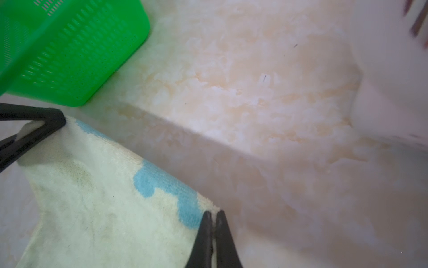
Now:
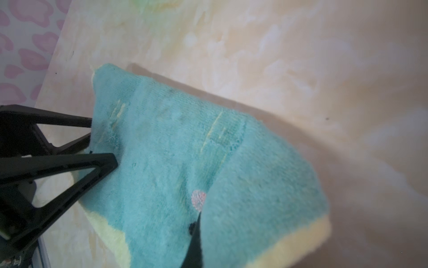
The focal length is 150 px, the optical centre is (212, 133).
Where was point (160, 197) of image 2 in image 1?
out of view
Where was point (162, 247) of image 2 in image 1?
out of view
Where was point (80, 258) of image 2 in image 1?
out of view
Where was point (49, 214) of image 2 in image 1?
moved
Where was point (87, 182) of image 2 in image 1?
moved
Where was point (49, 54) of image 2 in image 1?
out of view
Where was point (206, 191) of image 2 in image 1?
out of view
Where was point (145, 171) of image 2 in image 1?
out of view
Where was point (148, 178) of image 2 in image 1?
out of view
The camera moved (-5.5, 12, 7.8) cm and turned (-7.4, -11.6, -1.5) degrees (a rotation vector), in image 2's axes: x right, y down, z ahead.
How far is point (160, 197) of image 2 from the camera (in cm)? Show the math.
Same point in image 1: out of view, so can't triangulate
Depth by eye ≈ 11.0 cm
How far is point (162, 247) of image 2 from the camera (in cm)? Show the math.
Same point in image 1: out of view, so can't triangulate
Depth by eye ≈ 10.3 cm
